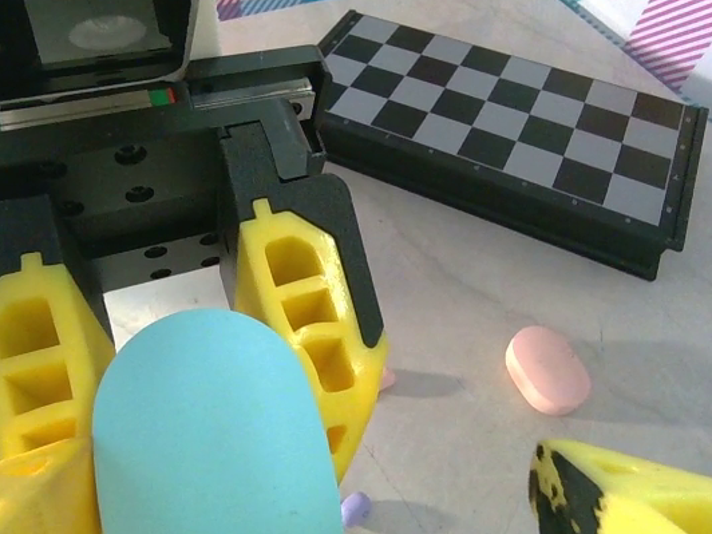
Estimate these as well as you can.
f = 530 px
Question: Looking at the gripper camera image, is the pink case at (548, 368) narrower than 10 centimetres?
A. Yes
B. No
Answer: A

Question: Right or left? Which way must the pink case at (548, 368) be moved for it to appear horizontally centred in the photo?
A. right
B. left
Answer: B

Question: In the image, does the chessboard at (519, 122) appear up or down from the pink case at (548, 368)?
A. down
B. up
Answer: B

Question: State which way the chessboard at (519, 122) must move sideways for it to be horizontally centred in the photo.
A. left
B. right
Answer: A

